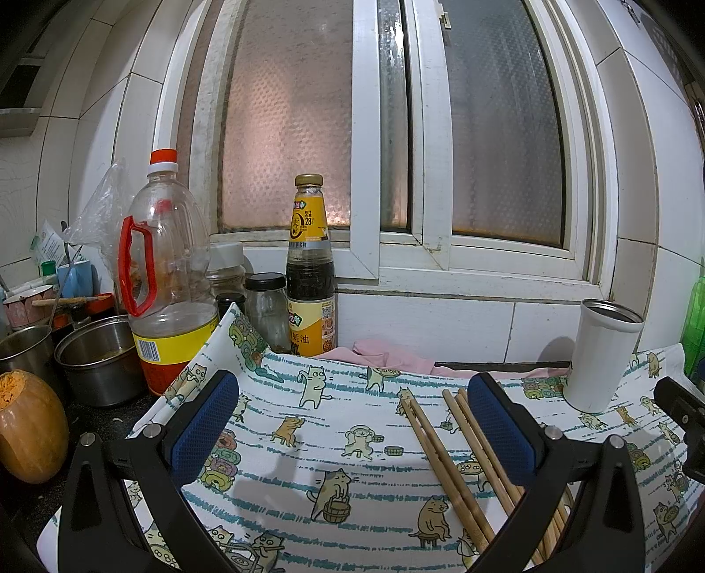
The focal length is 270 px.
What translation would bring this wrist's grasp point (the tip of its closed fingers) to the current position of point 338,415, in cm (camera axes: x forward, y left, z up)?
(12.2, 1.3, -8.7)

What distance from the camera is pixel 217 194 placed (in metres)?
0.41

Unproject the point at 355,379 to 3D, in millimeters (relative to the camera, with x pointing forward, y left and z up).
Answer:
(291, -4, -95)

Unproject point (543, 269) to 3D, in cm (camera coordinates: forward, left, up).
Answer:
(37.1, -32.4, 4.3)

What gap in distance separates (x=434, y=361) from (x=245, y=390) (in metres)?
0.25

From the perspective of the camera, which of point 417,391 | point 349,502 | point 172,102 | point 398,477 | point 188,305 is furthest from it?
point 172,102

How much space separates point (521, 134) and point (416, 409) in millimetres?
465

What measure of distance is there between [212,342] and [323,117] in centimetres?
35.8

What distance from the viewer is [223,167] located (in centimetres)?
40.2

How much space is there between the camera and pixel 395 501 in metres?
0.15

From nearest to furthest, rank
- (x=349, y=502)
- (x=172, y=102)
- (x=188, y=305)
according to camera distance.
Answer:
(x=349, y=502) → (x=188, y=305) → (x=172, y=102)

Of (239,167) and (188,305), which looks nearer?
(188,305)

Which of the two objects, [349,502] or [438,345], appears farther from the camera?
[438,345]

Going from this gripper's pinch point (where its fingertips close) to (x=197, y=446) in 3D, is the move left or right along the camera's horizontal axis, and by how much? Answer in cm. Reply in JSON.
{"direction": "left", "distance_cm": 4.9}

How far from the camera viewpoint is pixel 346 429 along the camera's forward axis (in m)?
0.23

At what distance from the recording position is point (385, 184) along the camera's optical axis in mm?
368

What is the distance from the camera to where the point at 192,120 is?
0.36 metres

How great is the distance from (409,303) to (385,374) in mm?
104

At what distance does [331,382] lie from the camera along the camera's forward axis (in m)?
0.29

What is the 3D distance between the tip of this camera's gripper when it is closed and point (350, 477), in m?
0.12

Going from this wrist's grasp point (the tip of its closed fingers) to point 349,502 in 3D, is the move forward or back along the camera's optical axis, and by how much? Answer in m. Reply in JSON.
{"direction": "forward", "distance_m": 0.024}

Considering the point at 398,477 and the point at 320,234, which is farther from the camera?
the point at 320,234

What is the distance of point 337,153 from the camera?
1.224ft

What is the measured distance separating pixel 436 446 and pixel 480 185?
0.38m

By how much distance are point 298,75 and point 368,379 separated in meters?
0.48

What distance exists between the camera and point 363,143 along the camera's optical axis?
1.026 ft

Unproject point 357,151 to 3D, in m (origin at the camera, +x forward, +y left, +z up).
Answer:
(0.317, -0.008, 0.186)
